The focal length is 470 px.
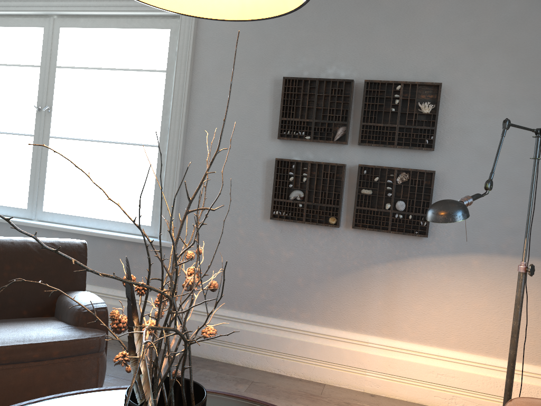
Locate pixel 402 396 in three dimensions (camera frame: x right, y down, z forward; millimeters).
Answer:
(827, 1234, 2941)

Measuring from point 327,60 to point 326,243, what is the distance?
1216mm

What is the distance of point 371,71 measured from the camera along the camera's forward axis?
120 inches

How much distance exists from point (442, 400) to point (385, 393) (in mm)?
341

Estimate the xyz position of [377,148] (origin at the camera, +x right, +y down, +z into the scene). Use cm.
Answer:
(69, -33, 303)

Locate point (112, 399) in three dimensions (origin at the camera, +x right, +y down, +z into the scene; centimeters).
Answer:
(-52, 66, 154)

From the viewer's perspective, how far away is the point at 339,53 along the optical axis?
10.2 feet

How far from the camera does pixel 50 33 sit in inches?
147

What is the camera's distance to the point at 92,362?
2.23 meters

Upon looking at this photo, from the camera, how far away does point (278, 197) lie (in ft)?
10.5

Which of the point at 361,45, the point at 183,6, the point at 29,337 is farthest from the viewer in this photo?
the point at 361,45

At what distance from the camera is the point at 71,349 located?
7.05 ft

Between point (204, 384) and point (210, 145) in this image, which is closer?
point (204, 384)

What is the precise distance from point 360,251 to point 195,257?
1.16 meters

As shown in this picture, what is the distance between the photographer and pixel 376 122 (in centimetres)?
302

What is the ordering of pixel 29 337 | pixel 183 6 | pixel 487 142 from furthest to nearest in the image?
pixel 487 142 → pixel 29 337 → pixel 183 6

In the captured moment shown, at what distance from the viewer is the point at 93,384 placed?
222cm

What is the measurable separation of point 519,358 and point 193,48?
294cm

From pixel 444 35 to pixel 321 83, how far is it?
0.81 m

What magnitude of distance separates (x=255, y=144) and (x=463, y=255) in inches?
59.9

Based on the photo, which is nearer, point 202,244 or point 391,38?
point 391,38

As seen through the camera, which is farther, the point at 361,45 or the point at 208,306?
the point at 208,306

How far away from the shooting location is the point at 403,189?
2.97 meters
